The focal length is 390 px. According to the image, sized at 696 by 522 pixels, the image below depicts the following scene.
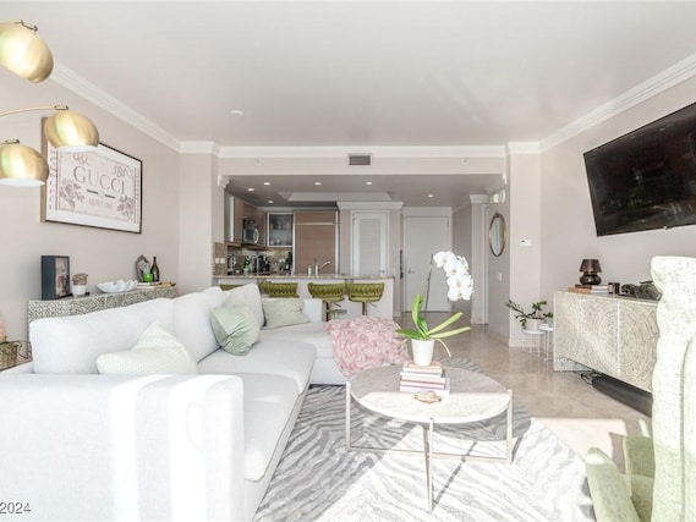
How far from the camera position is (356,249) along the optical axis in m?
8.10

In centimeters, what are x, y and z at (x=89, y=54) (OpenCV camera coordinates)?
(-191, -153, 291)

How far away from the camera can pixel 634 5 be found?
2.28 m

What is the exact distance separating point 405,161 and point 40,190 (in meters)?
3.92

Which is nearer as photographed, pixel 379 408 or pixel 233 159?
pixel 379 408

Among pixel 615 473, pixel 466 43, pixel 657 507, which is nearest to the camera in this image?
pixel 657 507

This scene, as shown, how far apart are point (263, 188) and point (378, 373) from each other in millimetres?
4659

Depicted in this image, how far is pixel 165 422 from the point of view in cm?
127

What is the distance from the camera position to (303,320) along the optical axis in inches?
151

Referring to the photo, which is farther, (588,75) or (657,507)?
(588,75)

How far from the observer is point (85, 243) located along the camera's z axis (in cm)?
347

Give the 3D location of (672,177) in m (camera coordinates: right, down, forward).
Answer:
(2.42, -0.62, 2.88)

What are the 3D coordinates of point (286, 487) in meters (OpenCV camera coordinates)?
(-0.30, 1.10, 1.90)

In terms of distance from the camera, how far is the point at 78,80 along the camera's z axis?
10.7 feet

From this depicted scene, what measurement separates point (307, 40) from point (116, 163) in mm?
2341

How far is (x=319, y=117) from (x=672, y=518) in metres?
4.12

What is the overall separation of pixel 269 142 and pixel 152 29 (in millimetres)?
2443

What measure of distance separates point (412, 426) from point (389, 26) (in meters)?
2.63

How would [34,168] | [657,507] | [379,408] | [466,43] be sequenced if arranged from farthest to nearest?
[466,43] > [379,408] > [34,168] > [657,507]

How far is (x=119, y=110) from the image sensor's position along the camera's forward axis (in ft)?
12.6

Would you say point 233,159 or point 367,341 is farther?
point 233,159

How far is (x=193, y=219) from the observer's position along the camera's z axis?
203 inches

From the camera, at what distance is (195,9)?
2353 millimetres
